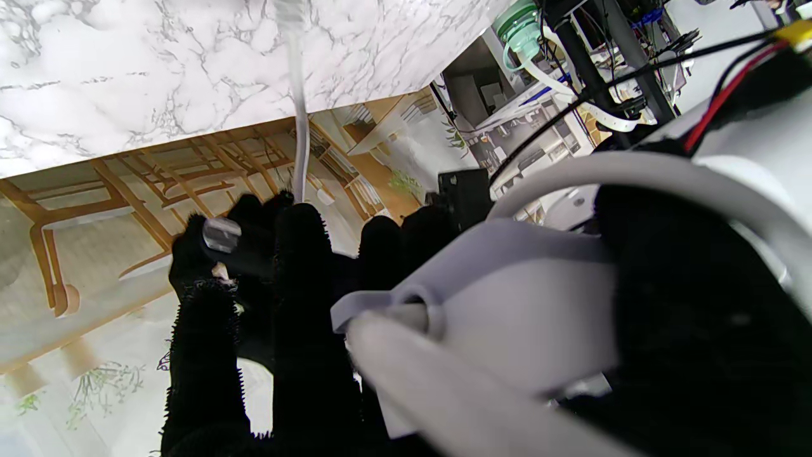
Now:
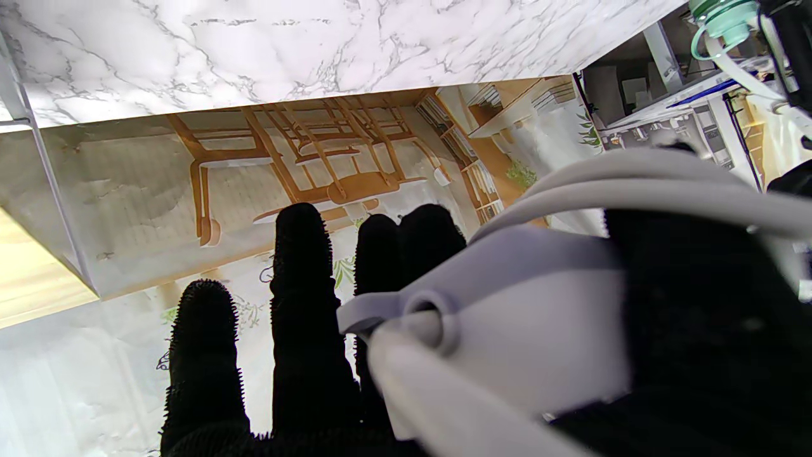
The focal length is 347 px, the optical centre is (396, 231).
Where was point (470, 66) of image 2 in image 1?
[318, 95]
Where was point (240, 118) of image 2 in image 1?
[86, 170]
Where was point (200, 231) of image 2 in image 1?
[53, 301]
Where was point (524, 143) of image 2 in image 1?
[401, 153]
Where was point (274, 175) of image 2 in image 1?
[138, 224]
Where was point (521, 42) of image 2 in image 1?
[358, 70]
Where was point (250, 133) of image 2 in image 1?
[101, 184]
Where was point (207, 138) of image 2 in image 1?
[48, 197]
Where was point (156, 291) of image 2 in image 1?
[4, 380]
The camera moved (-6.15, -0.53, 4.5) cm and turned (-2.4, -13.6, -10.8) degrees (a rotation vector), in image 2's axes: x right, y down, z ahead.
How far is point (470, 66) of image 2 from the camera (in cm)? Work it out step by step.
In image 1: (318, 95)
Lens distortion: small
Corrected for the turn = (318, 95) rotated by (2.4, 13.6, 10.8) degrees = (429, 76)
Parallax in x = 429 - 470 = -41 px
Pixels from centre = 429 - 396 = 33 px
Depth = (focal length * move right - pixels from centre * move ahead) / parallax = (347 * (-6.15) - 33 * 4.5) / (-41) = (-2134.05 - 148.5) / (-41) = -2282.55 / (-41) = 55.7 cm
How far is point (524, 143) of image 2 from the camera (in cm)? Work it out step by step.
In image 1: (401, 153)
Lens distortion: small
Corrected for the turn = (401, 153) rotated by (2.4, 13.6, 10.8) degrees = (502, 145)
Parallax in x = 502 - 524 = -22 px
Pixels from centre = 502 - 396 = 106 px
Depth = (focal length * move right - pixels from centre * move ahead) / parallax = (347 * (-6.15) - 106 * 4.5) / (-22) = (-2134.05 - 477) / (-22) = -2611.05 / (-22) = 118.7 cm
